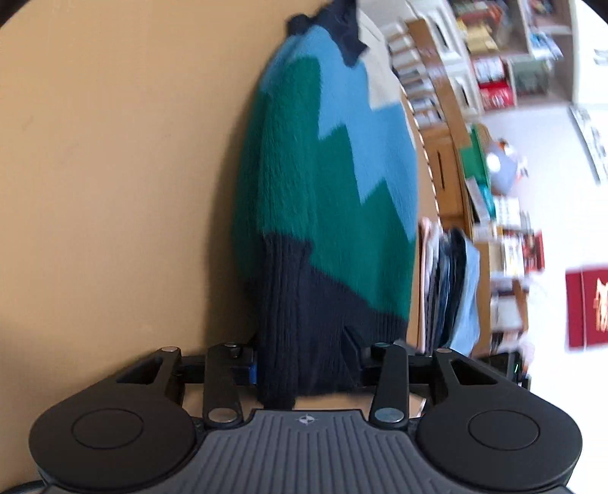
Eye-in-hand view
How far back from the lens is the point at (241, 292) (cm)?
14.1 cm.
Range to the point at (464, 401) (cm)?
6.0 cm.
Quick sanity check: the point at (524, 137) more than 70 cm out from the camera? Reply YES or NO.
YES.
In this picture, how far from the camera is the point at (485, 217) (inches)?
36.0 in.
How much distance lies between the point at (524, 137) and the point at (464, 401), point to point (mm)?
1759 mm.
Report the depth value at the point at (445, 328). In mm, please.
459 mm.
